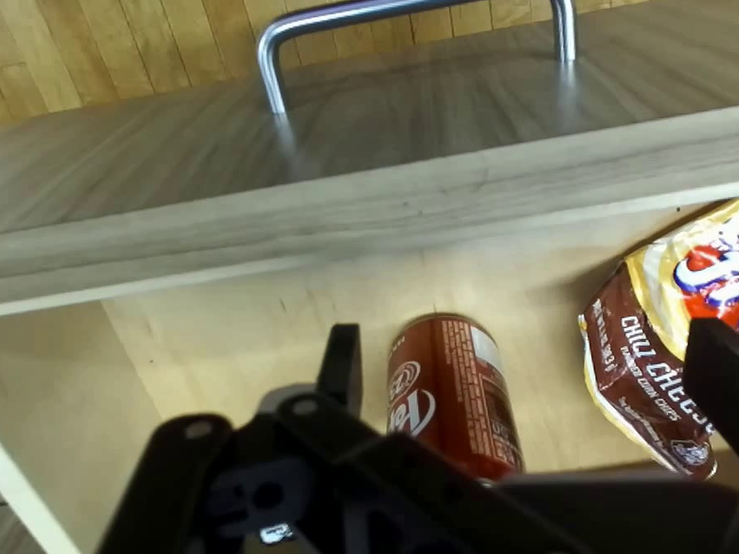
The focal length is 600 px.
### Tell which is farther away: the surface at (94, 333) or the surface at (496, 212).
[A] the surface at (94, 333)
[B] the surface at (496, 212)
[A] the surface at (94, 333)

### From this vantage point, how far off is the surface at (705, 400)?
[A] 144 mm
[B] 79 mm
[A] 144 mm

### How much farther than the surface at (35, 185) is the surface at (670, 333) from the camera?
[A] 46 mm
[B] 74 mm
[B] 74 mm

### Tell me if the surface at (563, 485) is nearer to the camera than 66 mm.
[A] No
[B] Yes
[A] No

### How much distance separates the camera from the surface at (435, 330)?
[A] 139 mm
[B] 286 mm
[C] 67 mm
[B] 286 mm

